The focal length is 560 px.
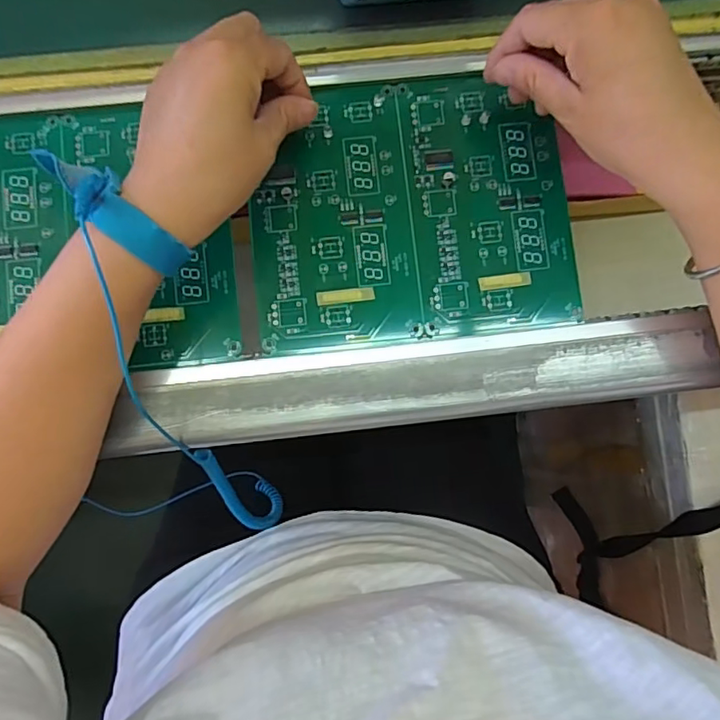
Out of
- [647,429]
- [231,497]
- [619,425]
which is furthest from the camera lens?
[619,425]

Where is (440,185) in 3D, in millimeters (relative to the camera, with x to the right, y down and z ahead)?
(52, -114, 363)

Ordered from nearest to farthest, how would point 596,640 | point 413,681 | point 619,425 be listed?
point 413,681
point 596,640
point 619,425

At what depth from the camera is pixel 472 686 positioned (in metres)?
0.269

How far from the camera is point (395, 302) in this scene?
0.353m

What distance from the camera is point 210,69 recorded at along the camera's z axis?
0.270 metres

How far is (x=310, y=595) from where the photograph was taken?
14.05 inches

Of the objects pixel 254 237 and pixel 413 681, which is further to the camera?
pixel 254 237

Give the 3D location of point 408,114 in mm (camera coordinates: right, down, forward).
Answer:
(32, -163, 370)

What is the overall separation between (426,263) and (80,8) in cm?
29.9

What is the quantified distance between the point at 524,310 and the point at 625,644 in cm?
19.2

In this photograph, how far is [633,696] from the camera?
0.872 feet

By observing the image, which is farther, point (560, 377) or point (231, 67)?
point (560, 377)

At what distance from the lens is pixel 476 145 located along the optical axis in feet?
1.209

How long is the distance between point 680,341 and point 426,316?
0.520 ft

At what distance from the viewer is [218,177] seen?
0.282 meters

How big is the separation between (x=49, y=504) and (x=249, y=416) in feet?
0.368

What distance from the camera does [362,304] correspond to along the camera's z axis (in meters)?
0.352

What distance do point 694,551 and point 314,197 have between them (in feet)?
1.664

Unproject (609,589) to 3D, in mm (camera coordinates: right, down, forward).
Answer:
(332, 305, 742)

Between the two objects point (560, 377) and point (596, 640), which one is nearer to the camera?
point (596, 640)

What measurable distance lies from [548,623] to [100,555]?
73.2cm

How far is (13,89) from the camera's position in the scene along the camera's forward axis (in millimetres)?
353
